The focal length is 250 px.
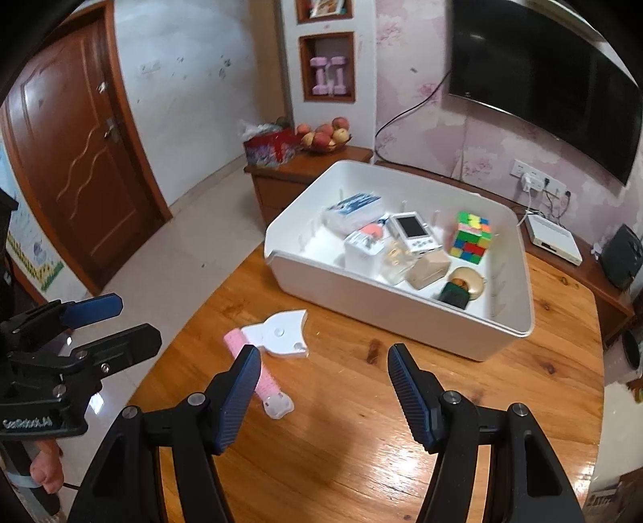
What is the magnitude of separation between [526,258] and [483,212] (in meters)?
0.137

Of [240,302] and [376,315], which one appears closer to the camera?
[376,315]

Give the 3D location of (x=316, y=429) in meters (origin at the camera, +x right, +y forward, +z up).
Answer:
(-0.008, 0.212, -0.141)

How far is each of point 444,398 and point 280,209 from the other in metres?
1.132

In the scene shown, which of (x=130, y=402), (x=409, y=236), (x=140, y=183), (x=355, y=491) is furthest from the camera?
(x=140, y=183)

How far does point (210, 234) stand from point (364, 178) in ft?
4.382

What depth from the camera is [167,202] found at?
5.189 feet

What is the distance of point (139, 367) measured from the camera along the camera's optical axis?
905 millimetres

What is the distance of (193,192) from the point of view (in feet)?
5.692

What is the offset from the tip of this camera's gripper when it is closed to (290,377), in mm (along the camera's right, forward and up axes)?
(-38, 119, -62)

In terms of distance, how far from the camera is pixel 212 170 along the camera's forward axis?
185.0cm

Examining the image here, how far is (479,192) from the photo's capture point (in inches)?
38.85

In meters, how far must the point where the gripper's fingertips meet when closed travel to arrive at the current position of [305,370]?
0.136

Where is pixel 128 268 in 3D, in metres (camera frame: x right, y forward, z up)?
(-1.365, 1.323, 0.108)

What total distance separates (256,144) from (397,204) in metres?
0.744

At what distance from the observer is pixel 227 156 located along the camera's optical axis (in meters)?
1.925

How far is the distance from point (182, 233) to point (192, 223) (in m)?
0.103

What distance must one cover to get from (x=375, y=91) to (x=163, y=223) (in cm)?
170.3

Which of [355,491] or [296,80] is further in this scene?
[296,80]

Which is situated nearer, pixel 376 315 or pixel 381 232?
pixel 376 315

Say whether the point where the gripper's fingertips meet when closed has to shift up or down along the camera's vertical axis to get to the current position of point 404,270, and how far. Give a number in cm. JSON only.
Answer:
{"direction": "up", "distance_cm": 5.3}

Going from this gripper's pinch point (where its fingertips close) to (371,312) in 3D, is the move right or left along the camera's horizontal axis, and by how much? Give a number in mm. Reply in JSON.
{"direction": "right", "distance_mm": 48}

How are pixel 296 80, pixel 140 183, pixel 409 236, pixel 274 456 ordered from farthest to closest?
pixel 140 183
pixel 296 80
pixel 409 236
pixel 274 456

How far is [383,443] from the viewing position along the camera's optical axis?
0.652 ft

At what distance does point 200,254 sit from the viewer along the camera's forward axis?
1330 mm

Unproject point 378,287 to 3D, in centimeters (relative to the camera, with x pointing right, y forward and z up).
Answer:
(4.7, 21.6, -0.3)

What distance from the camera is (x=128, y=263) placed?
1.354 meters
